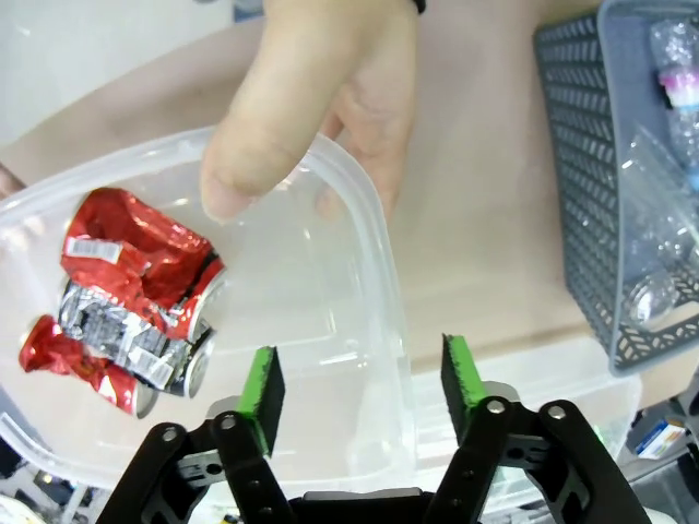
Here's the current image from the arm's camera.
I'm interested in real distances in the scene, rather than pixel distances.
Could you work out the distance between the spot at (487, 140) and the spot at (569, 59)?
10.7 centimetres
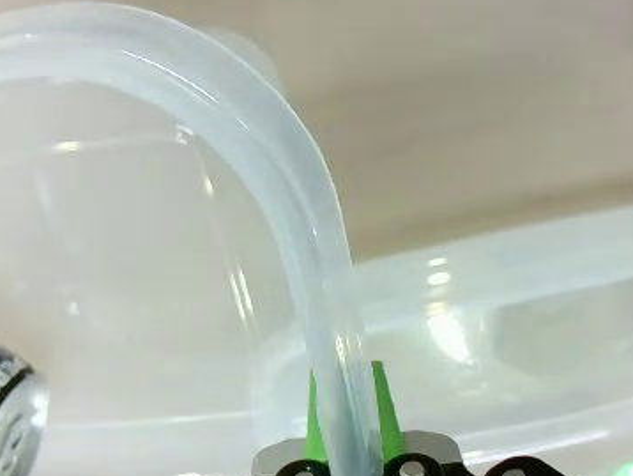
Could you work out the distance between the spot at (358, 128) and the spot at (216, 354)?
15.0 centimetres
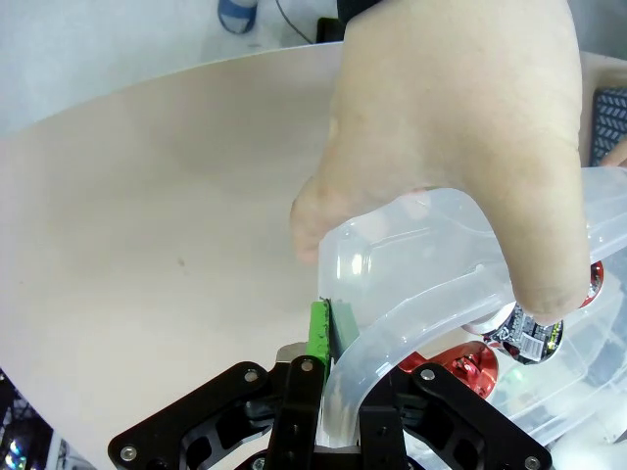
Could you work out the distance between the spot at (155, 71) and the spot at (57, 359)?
80.4 centimetres
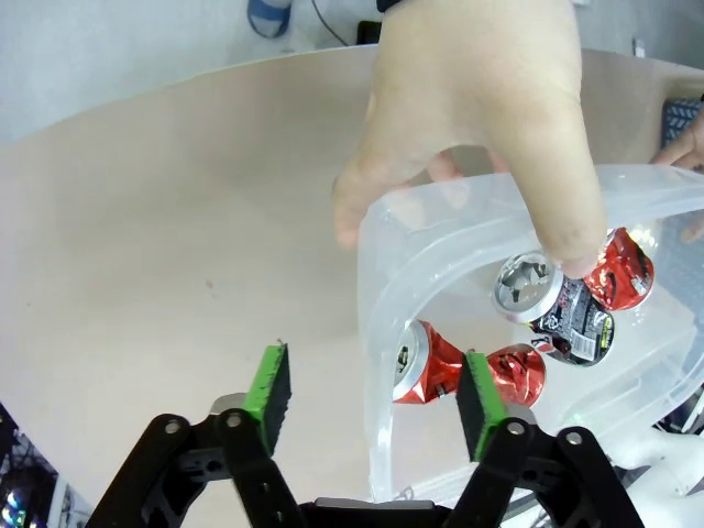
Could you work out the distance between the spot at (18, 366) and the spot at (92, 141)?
26.4 centimetres
